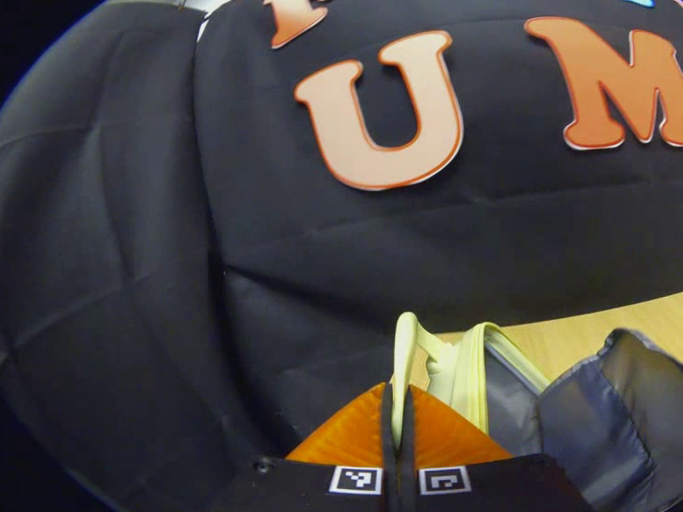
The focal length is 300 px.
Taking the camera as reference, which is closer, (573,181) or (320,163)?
(573,181)

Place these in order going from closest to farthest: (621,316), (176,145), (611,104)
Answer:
(611,104)
(621,316)
(176,145)

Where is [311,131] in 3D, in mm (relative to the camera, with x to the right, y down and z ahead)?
(-74, -296, 566)

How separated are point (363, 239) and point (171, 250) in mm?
451

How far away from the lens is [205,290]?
65.5 cm

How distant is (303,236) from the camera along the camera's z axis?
66.5cm

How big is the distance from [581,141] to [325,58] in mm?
543

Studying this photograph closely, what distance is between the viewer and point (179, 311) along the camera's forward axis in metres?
0.600

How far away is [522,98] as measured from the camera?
0.369 meters

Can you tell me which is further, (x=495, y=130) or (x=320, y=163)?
(x=320, y=163)

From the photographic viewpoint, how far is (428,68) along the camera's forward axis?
1.340 ft

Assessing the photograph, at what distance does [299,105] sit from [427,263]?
1.572 feet

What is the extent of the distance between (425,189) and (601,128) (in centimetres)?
38.0

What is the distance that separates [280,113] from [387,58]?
268 millimetres

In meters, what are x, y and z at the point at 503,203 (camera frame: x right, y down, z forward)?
(0.295, -0.114, 0.473)

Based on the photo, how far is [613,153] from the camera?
333 mm

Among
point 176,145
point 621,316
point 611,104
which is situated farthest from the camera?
point 176,145

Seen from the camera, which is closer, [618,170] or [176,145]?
[618,170]

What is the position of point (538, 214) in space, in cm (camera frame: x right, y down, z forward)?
(36.6, -9.2, 45.3)

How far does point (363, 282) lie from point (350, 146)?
0.336 meters

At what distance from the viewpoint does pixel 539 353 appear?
46.6cm

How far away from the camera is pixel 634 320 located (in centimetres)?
38.8

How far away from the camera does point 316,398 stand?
0.721m
